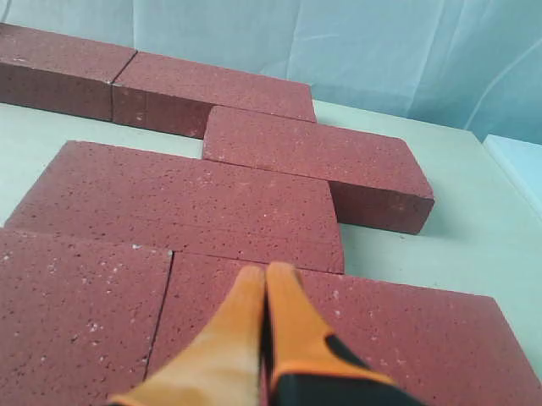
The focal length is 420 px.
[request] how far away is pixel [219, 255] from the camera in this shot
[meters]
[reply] 0.295
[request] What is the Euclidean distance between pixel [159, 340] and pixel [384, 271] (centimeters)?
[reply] 22.9
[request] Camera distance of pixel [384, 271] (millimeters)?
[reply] 389
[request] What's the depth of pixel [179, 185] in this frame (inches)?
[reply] 13.8
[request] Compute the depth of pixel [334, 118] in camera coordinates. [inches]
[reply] 25.3
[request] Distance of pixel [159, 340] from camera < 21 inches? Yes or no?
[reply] yes
